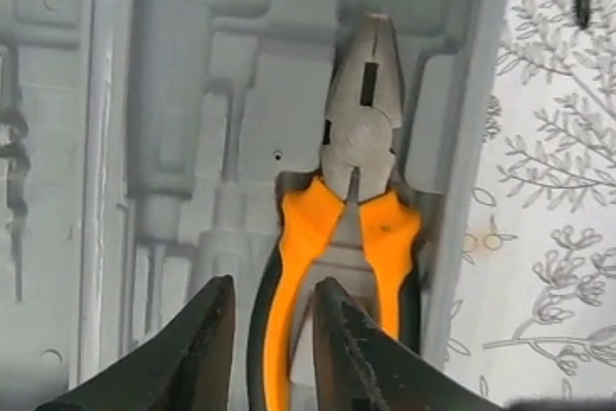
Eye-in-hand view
- Rotating the picture 90 degrees counterclockwise, which would sit farther left, the orange-handled pliers located at (364, 115) or the thin metal shaft located at (581, 19)?
= the thin metal shaft
- To place a cup beside the thin metal shaft located at (581, 19) on the side away from the orange-handled pliers located at (364, 115), should it go left or right of the thin metal shaft located at (581, 19) in the image?
= right
- A vertical line starts at the photo's centre and slides sideways. To cross the thin metal shaft located at (581, 19) before reaching a side edge, which way should it slide, right or left?
= right
